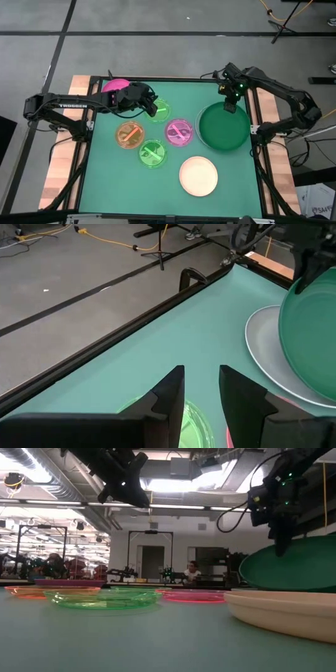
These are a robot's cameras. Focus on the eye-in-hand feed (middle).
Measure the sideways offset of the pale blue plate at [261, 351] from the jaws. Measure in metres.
Right: 0.149 metres

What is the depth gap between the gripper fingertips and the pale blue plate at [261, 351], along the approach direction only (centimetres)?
27.9 centimetres

